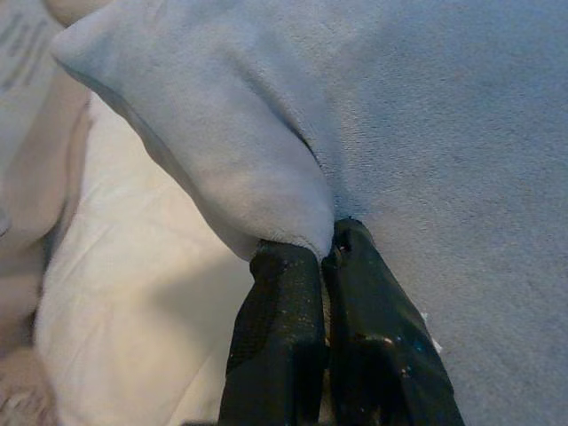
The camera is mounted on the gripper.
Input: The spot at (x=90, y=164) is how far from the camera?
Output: 55.6 cm.
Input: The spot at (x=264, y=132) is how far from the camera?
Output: 9.4 cm.
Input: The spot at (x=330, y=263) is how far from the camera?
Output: 7.6 cm.
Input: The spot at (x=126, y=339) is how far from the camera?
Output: 32.5 cm.
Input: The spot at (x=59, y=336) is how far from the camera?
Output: 33.8 cm.
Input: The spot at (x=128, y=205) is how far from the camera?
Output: 46.8 cm.
